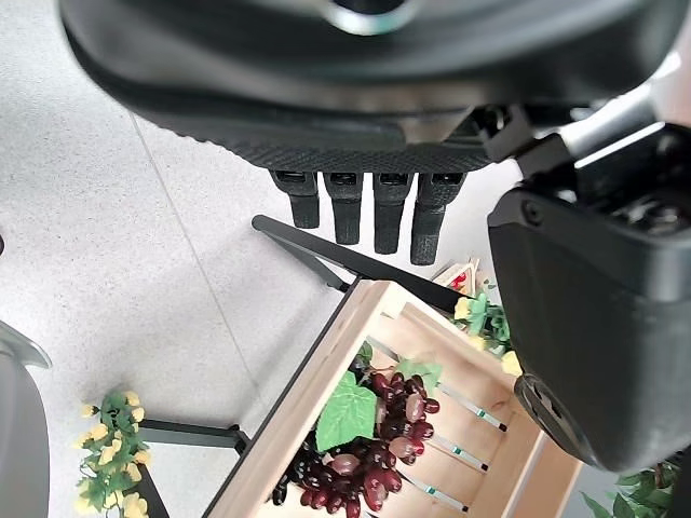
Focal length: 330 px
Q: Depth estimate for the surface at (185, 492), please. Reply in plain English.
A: Relative to the camera, the surface at (185, 492) sits at a depth of 726 mm.
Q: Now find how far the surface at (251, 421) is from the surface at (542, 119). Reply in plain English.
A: Going straight from the surface at (542, 119) to the surface at (251, 421) covers 925 mm.
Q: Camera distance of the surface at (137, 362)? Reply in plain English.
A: From the lens, the surface at (137, 362) is about 585 mm away.
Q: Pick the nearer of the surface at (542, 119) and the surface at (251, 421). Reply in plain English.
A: Between the surface at (542, 119) and the surface at (251, 421), the lens is nearest to the surface at (542, 119).
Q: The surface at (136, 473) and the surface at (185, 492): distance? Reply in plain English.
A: The surface at (136, 473) and the surface at (185, 492) sit about 372 mm from each other.
